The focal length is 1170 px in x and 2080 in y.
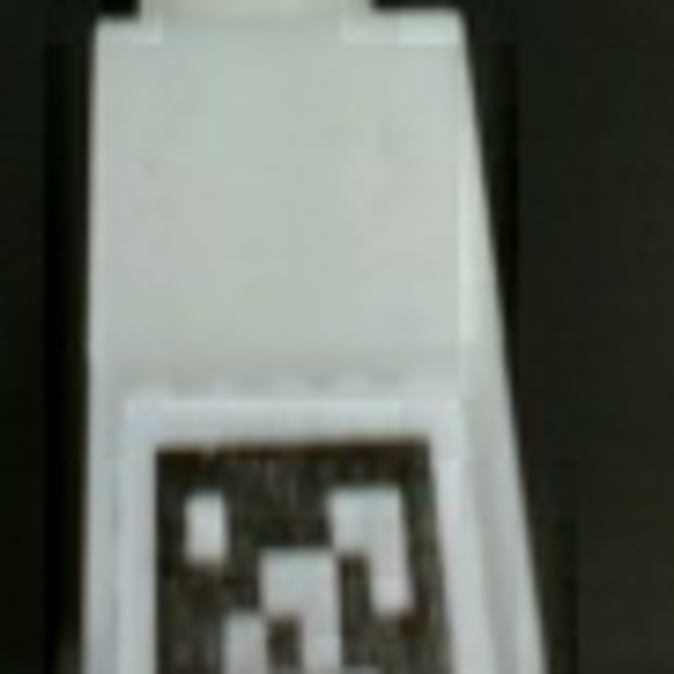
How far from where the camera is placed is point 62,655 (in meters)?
0.11

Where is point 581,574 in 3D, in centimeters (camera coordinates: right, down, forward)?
(2.3, 1.3, 11.7)

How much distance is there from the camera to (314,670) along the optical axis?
6.9 centimetres

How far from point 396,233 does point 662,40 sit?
0.07 metres

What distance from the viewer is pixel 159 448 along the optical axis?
7.3cm

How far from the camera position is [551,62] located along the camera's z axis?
0.451ft

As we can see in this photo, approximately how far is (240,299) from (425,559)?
0.01m

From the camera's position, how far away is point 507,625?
0.07m

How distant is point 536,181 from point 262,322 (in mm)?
63

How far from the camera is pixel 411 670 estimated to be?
70 mm

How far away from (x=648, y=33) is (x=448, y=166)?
67 mm

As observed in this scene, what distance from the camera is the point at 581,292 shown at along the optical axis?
128 millimetres

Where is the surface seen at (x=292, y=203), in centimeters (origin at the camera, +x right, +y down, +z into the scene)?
(-0.3, -0.5, 7.9)

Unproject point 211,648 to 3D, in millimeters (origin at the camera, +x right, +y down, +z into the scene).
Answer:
(-7, 10, 69)

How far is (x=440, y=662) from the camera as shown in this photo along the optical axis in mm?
71

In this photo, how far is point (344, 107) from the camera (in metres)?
0.08
